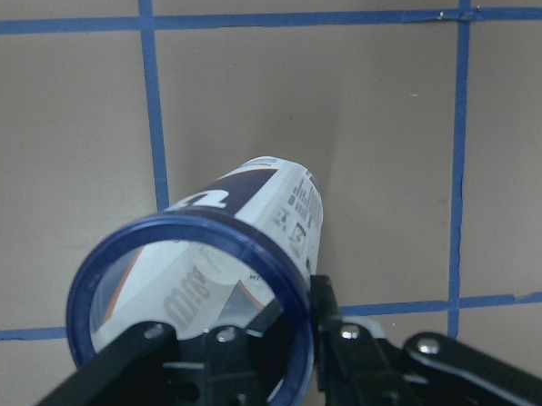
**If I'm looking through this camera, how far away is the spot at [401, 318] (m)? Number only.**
0.366

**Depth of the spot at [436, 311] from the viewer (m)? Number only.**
0.367

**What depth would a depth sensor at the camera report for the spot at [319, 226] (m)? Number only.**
0.264

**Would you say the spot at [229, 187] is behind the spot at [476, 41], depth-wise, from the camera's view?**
no

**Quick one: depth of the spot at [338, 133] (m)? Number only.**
0.335

